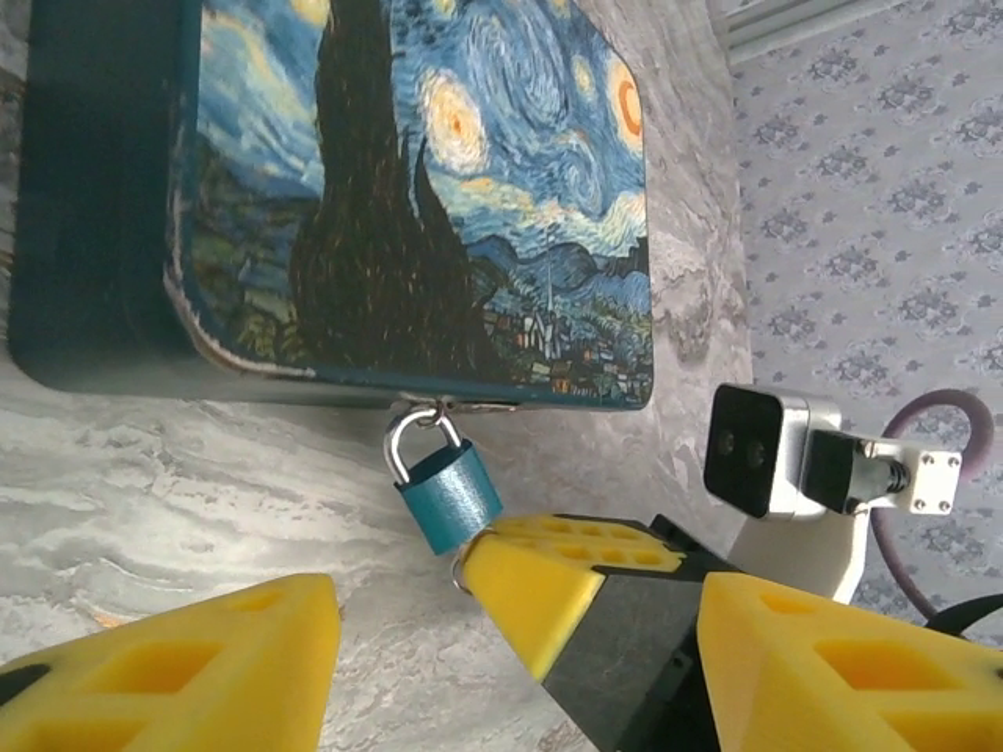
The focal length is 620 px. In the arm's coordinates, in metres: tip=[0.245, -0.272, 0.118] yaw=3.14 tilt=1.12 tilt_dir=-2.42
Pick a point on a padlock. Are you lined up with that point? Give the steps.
Padlock: at (448, 495)
Spot straight below the gripper: (161, 566)
Error right in the picture ≈ 0.051 m
Error up in the picture ≈ 0.017 m
Picture right, in the arm's axes = (cos(yaw), sin(yaw)) = (cos(3.14), sin(3.14)) = (-1.000, 0.002)
Picture up, in the arm's axes = (-sin(yaw), cos(yaw)) = (-0.002, -1.000)
Move = error right × picture right + error up × picture up = 0.051 × (-1.000, 0.002) + 0.017 × (-0.002, -1.000) = (-0.051, -0.017) m
Target = tip + move = (0.245, -0.272) + (-0.051, -0.017) = (0.194, -0.289) m
Distance to move = √((-0.051)² + (-0.017)²) = 0.054 m
Lined up (within 0.02 m)? 0.054 ≥ 0.02, so no
